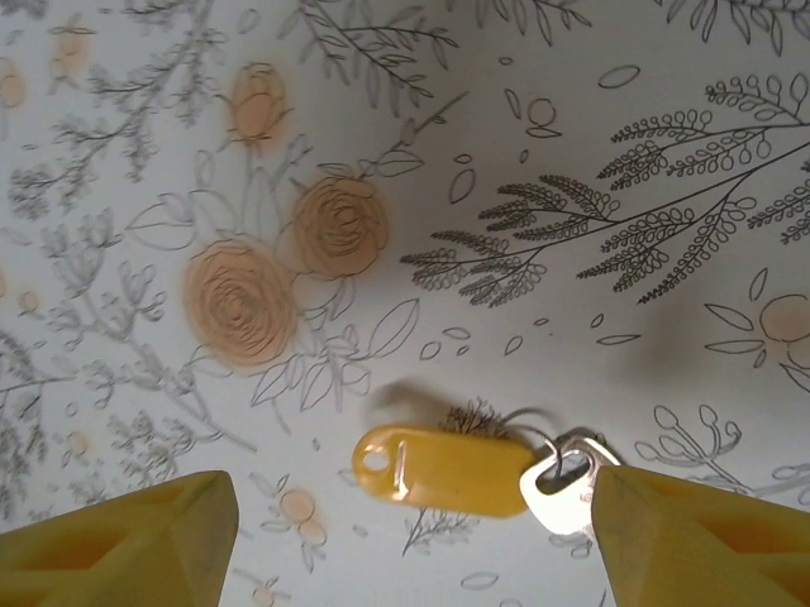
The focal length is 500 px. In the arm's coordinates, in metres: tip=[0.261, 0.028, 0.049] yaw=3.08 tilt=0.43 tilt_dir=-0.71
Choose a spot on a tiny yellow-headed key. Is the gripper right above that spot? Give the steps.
Tiny yellow-headed key: at (432, 468)
Going straight down, the gripper lands at: (463, 413)
Gap right in the picture: about -0.006 m
Gap up in the picture: about -0.013 m
Picture right, in the arm's axes = (cos(yaw), sin(yaw)) = (cos(3.08), sin(3.08)) = (-0.998, 0.062)
Picture up, in the arm's axes = (-sin(yaw), cos(yaw)) = (-0.062, -0.998)
Move = gap right * picture right + gap up * picture up = -0.006 * (-0.998, 0.062) + (-0.013) * (-0.062, -0.998) = (0.007, 0.013) m
New position = tip + move = (0.261, 0.028) + (0.007, 0.013) = (0.268, 0.041) m
Distance to move = sqrt(0.007^2 + 0.013^2) = 0.015 m
Lined up (within 0.02 m)? 0.015 < 0.02, so yes
